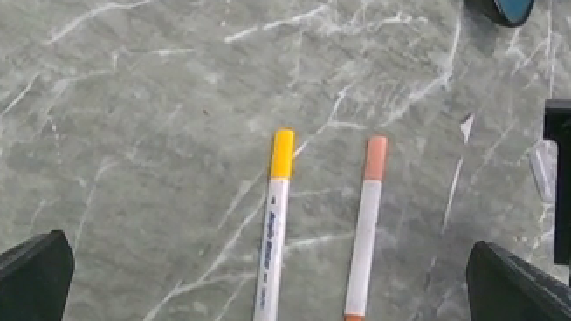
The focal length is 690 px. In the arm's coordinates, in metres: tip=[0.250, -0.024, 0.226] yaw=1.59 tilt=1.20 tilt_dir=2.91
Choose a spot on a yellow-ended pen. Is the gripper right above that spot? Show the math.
Yellow-ended pen: pixel (273, 238)
Where the gripper would land: (39, 301)
Gap right in the image ≈ 0.125 m
Gap up in the image ≈ 0.042 m
Image right, in the arm's axes = (cos(yaw), sin(yaw)) = (cos(1.59), sin(1.59)) = (-0.019, 1.000)
Image up, in the arm's axes = (-sin(yaw), cos(yaw)) = (-1.000, -0.019)
Move = gap right × image right + gap up × image up = 0.125 × (-0.019, 1.000) + 0.042 × (-1.000, -0.019) = (-0.044, 0.124) m
Target = tip + move = (0.250, -0.024) + (-0.044, 0.124) = (0.206, 0.100) m
Distance to move = √((-0.044)² + 0.124²) = 0.132 m
Lined up (within 0.02 m)? 0.132 ≥ 0.02, so no
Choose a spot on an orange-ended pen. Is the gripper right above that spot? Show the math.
Orange-ended pen: pixel (364, 238)
Where the gripper would land: (39, 301)
Gap right in the image ≈ 0.189 m
Gap up in the image ≈ 0.047 m
Image right, in the arm's axes = (cos(yaw), sin(yaw)) = (cos(1.59), sin(1.59)) = (-0.019, 1.000)
Image up, in the arm's axes = (-sin(yaw), cos(yaw)) = (-1.000, -0.019)
Move = gap right × image right + gap up × image up = 0.189 × (-0.019, 1.000) + 0.047 × (-1.000, -0.019) = (-0.051, 0.188) m
Target = tip + move = (0.250, -0.024) + (-0.051, 0.188) = (0.199, 0.164) m
Distance to move = √((-0.051)² + 0.188²) = 0.195 m
Lined up (within 0.02 m)? 0.195 ≥ 0.02, so no
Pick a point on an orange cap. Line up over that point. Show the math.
Orange cap: pixel (376, 159)
Where the gripper would land: (39, 301)
Gap right in the image ≈ 0.197 m
Gap up in the image ≈ 0.098 m
Image right, in the arm's axes = (cos(yaw), sin(yaw)) = (cos(1.59), sin(1.59)) = (-0.019, 1.000)
Image up, in the arm's axes = (-sin(yaw), cos(yaw)) = (-1.000, -0.019)
Move = gap right × image right + gap up × image up = 0.197 × (-0.019, 1.000) + 0.098 × (-1.000, -0.019) = (-0.102, 0.195) m
Target = tip + move = (0.250, -0.024) + (-0.102, 0.195) = (0.148, 0.171) m
Distance to move = √((-0.102)² + 0.195²) = 0.220 m
Lined up before the move (within 0.02 m)? 0.220 ≥ 0.02, so no
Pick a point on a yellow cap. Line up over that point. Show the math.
Yellow cap: pixel (285, 152)
Where the gripper would land: (39, 301)
Gap right in the image ≈ 0.131 m
Gap up in the image ≈ 0.094 m
Image right, in the arm's axes = (cos(yaw), sin(yaw)) = (cos(1.59), sin(1.59)) = (-0.019, 1.000)
Image up, in the arm's axes = (-sin(yaw), cos(yaw)) = (-1.000, -0.019)
Move = gap right × image right + gap up × image up = 0.131 × (-0.019, 1.000) + 0.094 × (-1.000, -0.019) = (-0.096, 0.129) m
Target = tip + move = (0.250, -0.024) + (-0.096, 0.129) = (0.154, 0.105) m
Distance to move = √((-0.096)² + 0.129²) = 0.161 m
Lined up before the move (within 0.02 m)? 0.161 ≥ 0.02, so no
